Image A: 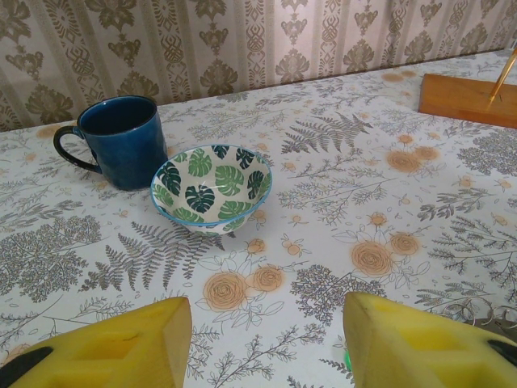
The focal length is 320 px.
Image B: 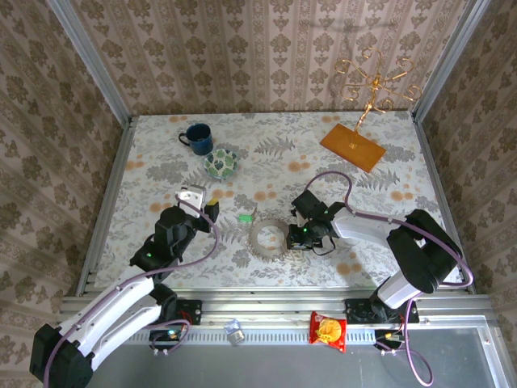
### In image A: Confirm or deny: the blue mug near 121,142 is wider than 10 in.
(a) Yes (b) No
(b)

